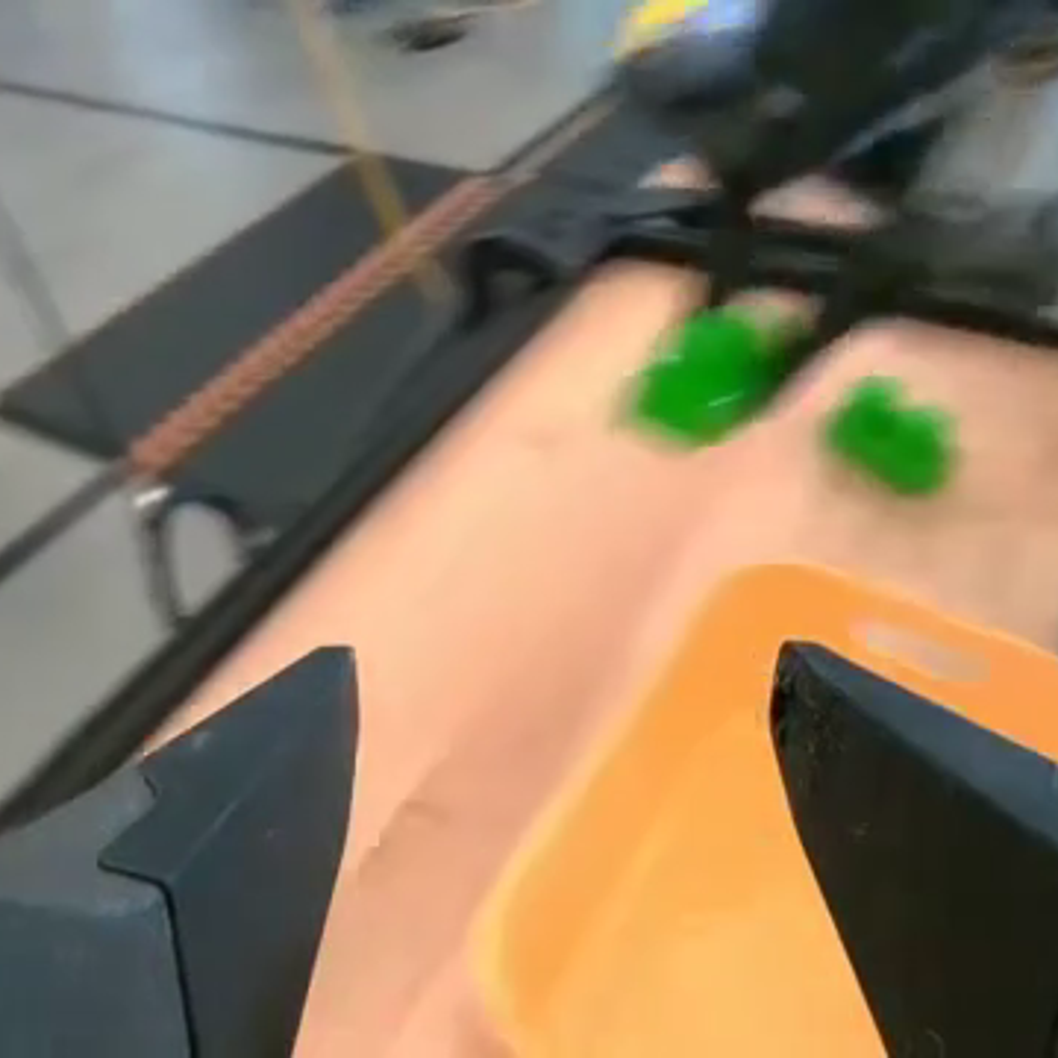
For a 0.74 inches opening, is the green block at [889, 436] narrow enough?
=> No.
